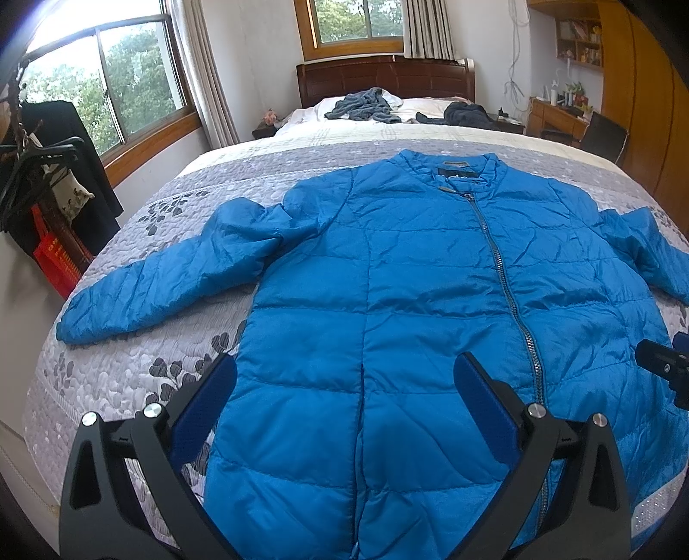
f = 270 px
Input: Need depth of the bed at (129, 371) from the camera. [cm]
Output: 19.4
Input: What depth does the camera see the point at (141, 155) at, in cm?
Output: 105.1
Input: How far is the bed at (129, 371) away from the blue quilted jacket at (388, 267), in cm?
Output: 28.5
